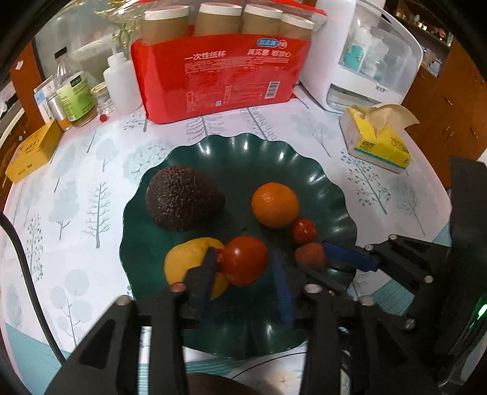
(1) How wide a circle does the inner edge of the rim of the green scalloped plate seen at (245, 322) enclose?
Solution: 22 centimeters
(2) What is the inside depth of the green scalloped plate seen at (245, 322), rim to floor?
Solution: 2 centimeters
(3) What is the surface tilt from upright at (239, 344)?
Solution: 54 deg
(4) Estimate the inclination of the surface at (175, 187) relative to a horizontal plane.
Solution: 15 deg
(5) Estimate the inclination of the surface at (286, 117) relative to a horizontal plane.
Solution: 0 deg
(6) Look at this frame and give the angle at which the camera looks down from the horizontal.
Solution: 58 deg
